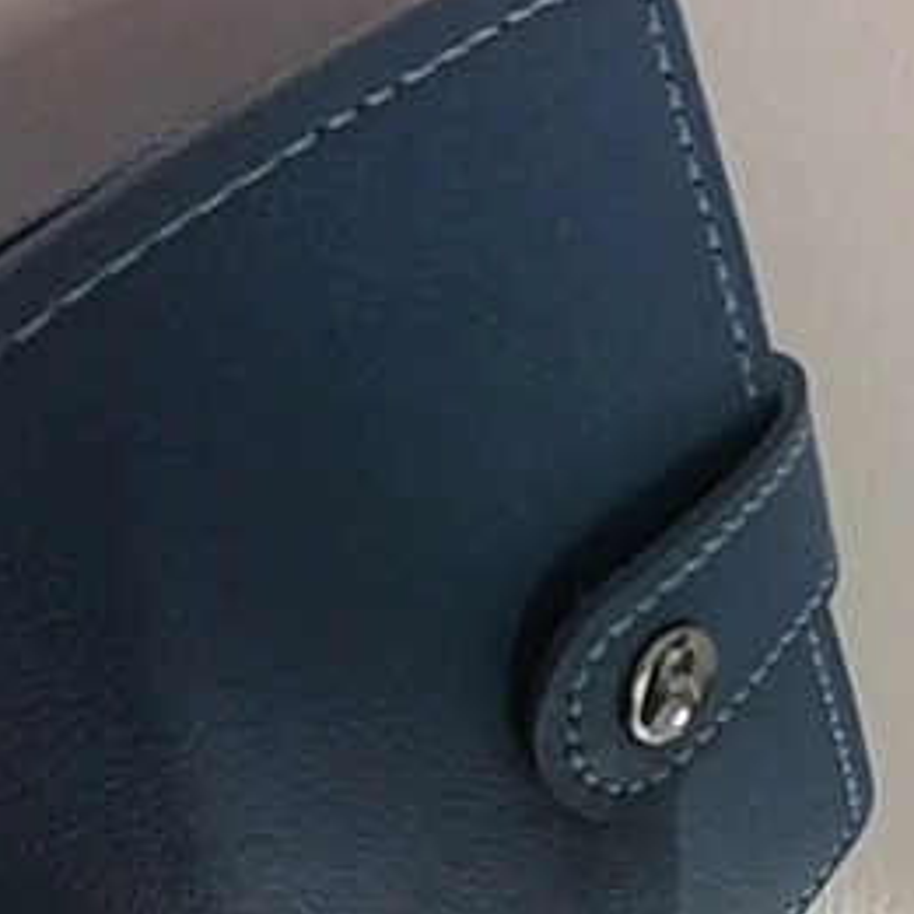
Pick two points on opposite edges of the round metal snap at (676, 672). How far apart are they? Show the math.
Actual size ~ 1.0 cm
Opposite edges: (641, 743), (699, 627)
Size in the image = sqrt((699 - 641)**2 + (743 - 627)**2) = 130 px
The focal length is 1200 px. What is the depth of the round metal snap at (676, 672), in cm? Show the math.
Depth = focal length * actual size / size in the image = 1200 * 1.0 / 130 = 9.2 cm
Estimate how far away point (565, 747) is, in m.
0.09
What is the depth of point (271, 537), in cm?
6.8
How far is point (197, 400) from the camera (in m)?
0.06
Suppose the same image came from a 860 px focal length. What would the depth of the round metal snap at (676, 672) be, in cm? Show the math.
Depth = focal length * actual size / size in the image = 860 * 1.0 / 130 = 6.6 cm
